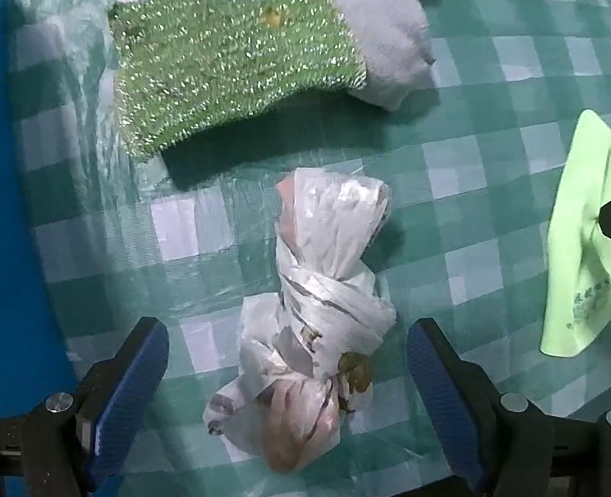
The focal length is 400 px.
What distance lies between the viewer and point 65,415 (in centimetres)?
6.7

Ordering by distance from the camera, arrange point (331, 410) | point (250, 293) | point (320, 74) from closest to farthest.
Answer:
point (320, 74) < point (331, 410) < point (250, 293)

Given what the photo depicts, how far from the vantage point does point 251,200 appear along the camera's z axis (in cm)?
18.6

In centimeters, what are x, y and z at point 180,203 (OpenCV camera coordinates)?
(-6.0, -2.1, 18.1)

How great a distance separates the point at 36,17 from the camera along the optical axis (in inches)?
6.23

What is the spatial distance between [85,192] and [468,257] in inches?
8.08

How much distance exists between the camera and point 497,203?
20.5 cm

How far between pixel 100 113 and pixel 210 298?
109 mm

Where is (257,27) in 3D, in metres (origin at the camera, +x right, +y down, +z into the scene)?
(-0.019, -0.092, 0.145)

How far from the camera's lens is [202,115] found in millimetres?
147

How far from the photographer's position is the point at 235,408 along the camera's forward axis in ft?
0.56

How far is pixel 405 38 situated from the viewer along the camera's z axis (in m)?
0.15

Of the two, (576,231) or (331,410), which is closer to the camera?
(331,410)

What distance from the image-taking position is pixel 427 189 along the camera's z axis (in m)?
0.20

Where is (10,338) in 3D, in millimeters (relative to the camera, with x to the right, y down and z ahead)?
(-124, 41, 130)

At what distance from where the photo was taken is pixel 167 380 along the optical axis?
0.19 m

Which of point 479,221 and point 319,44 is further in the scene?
point 479,221

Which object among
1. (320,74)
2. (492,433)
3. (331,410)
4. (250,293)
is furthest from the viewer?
(250,293)

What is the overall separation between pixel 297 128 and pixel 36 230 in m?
0.15

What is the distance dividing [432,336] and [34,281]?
0.593 feet

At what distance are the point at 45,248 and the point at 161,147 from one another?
0.09 meters

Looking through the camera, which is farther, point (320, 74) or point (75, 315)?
point (75, 315)

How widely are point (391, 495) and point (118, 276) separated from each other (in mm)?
207
